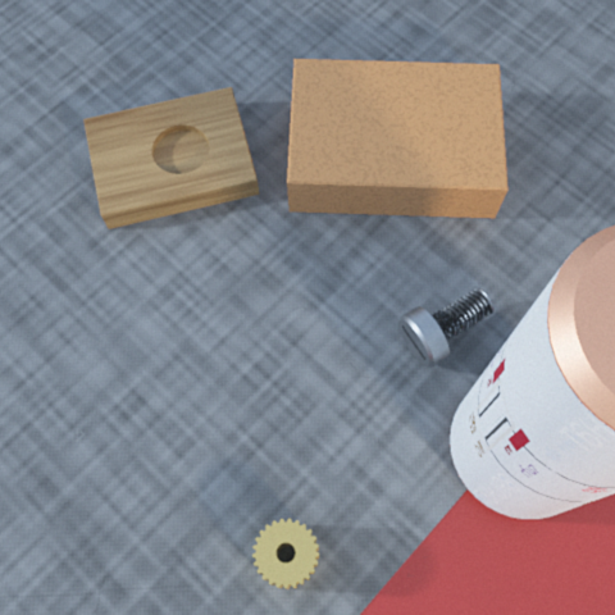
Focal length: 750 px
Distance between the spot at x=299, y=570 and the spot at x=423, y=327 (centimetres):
9.5
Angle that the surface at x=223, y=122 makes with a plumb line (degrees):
90
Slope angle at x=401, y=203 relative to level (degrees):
90
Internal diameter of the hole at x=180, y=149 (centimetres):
2.4
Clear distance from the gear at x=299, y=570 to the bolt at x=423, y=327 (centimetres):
7.4
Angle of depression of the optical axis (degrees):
69
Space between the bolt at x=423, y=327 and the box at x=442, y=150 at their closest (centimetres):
3.7
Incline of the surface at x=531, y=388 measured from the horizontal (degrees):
90
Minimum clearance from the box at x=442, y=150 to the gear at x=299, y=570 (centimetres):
12.7
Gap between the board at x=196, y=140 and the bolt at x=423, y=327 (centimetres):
8.3
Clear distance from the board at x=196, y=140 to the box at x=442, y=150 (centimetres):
1.3
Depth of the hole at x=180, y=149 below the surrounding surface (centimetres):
0.4
